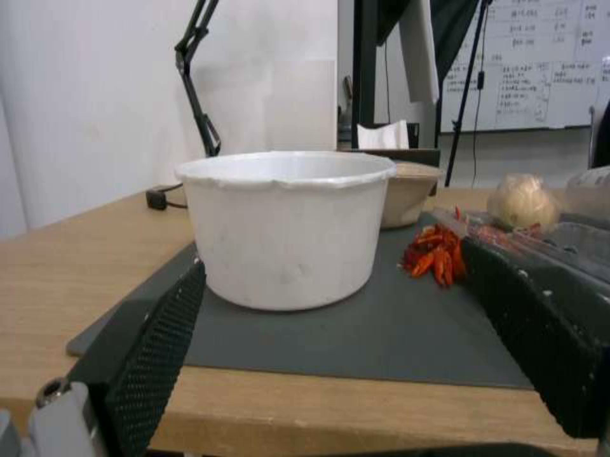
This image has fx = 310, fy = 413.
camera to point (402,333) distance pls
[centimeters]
24.4 centimeters
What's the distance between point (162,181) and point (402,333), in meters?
0.780 meters
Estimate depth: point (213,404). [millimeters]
187 millimeters
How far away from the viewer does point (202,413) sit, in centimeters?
18.2 centimeters
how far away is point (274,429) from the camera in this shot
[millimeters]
176 millimeters
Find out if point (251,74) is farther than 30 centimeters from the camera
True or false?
true
